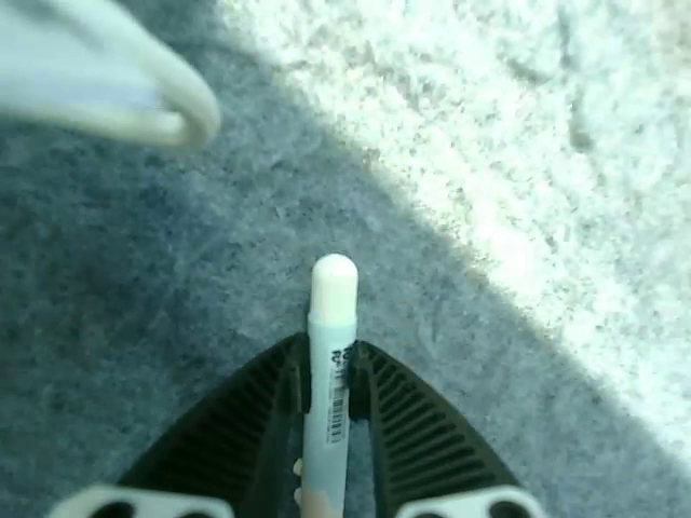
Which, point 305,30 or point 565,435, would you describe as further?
point 565,435

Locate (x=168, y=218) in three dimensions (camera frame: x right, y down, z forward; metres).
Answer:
(-0.050, -0.011, 0.128)

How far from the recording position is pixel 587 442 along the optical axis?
5.81 inches

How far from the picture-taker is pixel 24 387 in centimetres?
13.7

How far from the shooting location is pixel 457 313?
13.7 centimetres

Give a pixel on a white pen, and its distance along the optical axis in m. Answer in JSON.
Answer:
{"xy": [332, 314], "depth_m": 0.122}

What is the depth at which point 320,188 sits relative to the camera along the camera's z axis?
0.419 ft

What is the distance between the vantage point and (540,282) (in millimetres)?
136

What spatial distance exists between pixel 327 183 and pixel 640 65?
0.09 metres

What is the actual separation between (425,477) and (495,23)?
0.10 meters

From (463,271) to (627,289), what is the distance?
47mm

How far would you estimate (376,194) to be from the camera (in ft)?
0.42

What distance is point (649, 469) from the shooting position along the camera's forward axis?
151 mm

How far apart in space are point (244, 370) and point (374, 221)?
51 millimetres

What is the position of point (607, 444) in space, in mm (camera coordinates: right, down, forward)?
(76, 56, 148)

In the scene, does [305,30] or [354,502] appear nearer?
[305,30]

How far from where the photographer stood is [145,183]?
126mm
